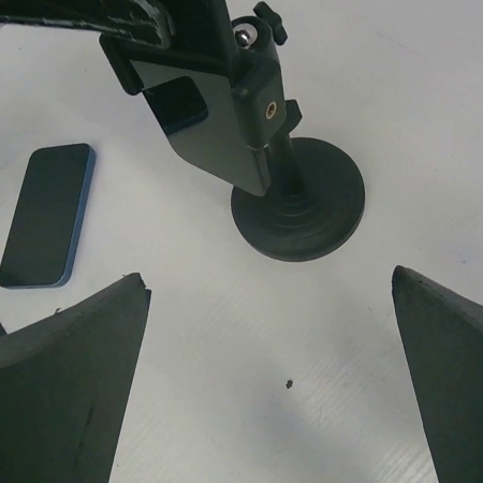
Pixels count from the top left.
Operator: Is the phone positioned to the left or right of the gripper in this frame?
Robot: Left
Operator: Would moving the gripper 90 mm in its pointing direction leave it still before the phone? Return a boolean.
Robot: True
